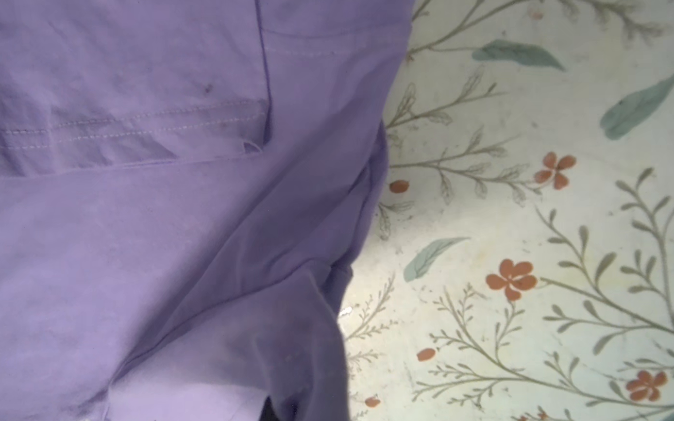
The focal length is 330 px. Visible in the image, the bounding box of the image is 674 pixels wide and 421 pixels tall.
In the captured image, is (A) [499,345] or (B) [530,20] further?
(A) [499,345]

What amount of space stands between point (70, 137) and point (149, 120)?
0.04 m

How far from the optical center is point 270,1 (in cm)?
12.8

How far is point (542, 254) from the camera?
0.16 metres

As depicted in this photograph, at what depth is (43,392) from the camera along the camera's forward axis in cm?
16.1

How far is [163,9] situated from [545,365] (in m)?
0.22

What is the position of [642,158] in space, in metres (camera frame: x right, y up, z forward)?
(0.120, 0.019, 0.150)

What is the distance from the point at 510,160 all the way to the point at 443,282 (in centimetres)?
5.6

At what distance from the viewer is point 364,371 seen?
0.17 metres

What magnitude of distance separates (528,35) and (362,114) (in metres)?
0.07

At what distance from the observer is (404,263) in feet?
0.51

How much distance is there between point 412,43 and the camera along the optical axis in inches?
5.51

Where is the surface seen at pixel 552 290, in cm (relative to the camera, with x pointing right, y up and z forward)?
(9.4, -3.4, 15.9)

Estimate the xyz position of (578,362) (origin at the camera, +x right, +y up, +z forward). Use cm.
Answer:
(11.0, -6.6, 16.5)

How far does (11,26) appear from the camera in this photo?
122mm

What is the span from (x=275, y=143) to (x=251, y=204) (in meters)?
0.03

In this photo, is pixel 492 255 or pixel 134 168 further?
pixel 492 255

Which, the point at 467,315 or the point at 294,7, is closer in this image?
the point at 294,7

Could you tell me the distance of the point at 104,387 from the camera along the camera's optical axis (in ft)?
0.52

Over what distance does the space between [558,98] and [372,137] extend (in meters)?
0.07

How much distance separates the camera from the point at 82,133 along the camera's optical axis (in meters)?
0.13
